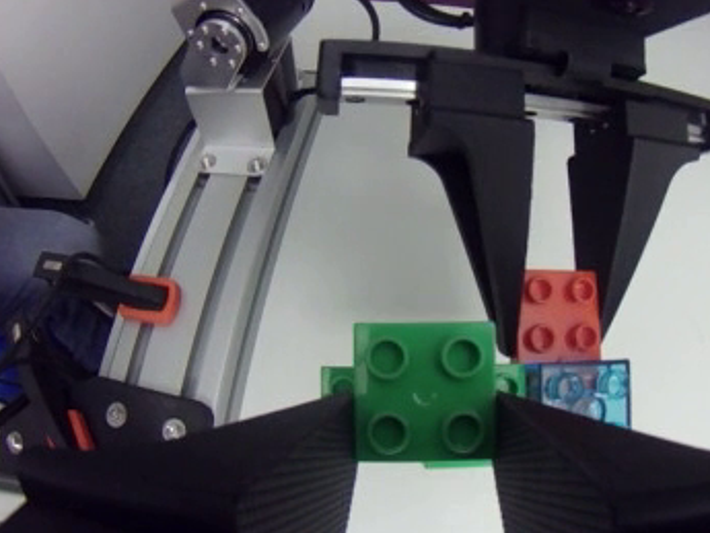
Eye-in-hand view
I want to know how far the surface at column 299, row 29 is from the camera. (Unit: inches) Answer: Roughly 18.7 in.
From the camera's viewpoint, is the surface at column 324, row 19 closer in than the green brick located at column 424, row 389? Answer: No
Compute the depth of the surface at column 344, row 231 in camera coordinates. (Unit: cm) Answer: That's 33.8 cm.
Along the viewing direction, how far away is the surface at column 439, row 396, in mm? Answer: Close to 99 mm.
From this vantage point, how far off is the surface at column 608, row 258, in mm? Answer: The camera is 143 mm from the surface at column 608, row 258.
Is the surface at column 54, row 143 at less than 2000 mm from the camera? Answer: Yes
